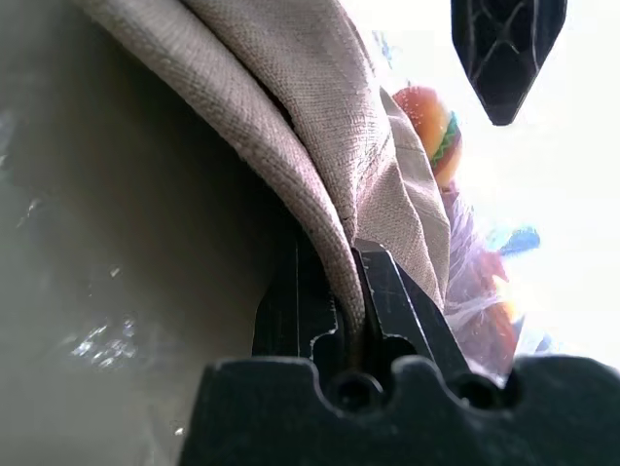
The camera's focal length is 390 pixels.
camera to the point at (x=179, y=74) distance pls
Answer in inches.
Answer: 2.4 in
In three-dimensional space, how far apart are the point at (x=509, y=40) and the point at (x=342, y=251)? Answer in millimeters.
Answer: 90 mm
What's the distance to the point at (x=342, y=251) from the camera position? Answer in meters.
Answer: 0.068 m
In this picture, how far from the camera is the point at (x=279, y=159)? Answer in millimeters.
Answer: 65 mm
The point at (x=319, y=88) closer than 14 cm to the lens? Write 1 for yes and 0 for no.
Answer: 1
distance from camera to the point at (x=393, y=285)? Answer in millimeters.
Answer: 71 mm
